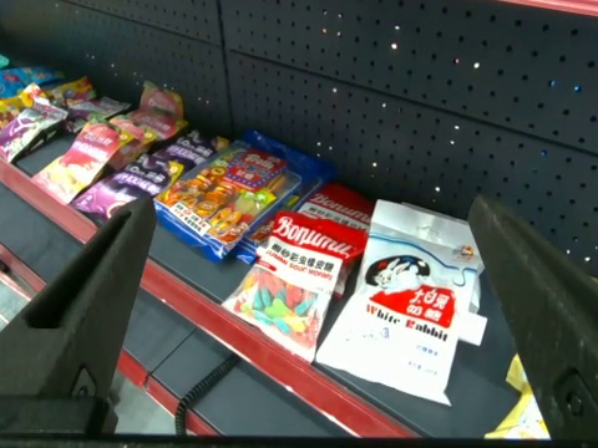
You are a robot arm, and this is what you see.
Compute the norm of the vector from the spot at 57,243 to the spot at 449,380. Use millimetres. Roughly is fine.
1001
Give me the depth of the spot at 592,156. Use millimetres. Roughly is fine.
447
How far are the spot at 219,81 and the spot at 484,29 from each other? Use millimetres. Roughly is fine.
415
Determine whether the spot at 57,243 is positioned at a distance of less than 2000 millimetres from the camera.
Yes
